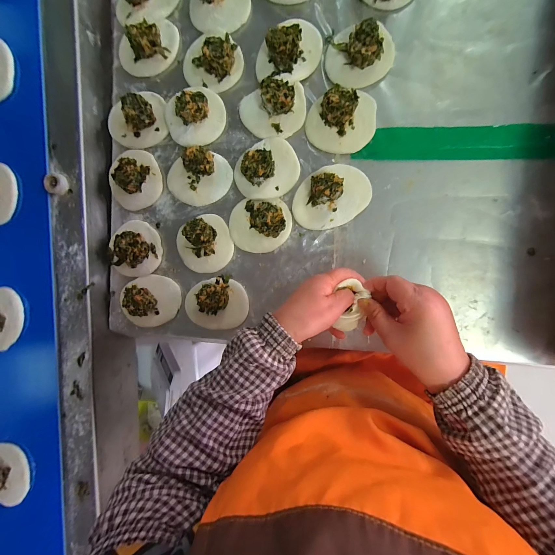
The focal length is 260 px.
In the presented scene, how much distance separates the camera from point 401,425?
0.276 metres

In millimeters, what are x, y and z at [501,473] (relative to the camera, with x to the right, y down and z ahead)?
(199, 174, 232)

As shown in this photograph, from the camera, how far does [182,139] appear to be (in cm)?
40.2

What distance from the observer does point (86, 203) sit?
1.317 feet

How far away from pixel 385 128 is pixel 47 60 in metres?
0.521

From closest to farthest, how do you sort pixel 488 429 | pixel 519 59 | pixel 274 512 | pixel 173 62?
pixel 274 512
pixel 488 429
pixel 519 59
pixel 173 62

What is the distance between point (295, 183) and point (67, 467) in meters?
0.565

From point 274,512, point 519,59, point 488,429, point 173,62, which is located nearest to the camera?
point 274,512

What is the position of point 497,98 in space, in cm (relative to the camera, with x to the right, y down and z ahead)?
(28.4, -23.2, 33.7)

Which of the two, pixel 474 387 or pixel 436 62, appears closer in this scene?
pixel 474 387

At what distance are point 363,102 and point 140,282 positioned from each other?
41.8 cm

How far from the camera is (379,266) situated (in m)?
0.366

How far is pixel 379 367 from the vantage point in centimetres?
41.5

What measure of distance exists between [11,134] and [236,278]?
2.055ft

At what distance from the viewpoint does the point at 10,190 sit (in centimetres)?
40.5

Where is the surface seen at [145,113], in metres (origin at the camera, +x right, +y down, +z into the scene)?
(-0.200, -0.249, 0.395)

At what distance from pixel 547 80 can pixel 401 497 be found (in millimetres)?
493

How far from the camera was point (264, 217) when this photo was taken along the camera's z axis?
1.186ft

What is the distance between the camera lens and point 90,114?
0.416m

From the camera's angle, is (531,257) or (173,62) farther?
(173,62)

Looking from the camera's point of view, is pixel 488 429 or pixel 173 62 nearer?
pixel 488 429

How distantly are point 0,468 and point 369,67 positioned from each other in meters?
0.803

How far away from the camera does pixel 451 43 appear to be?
13.69 inches
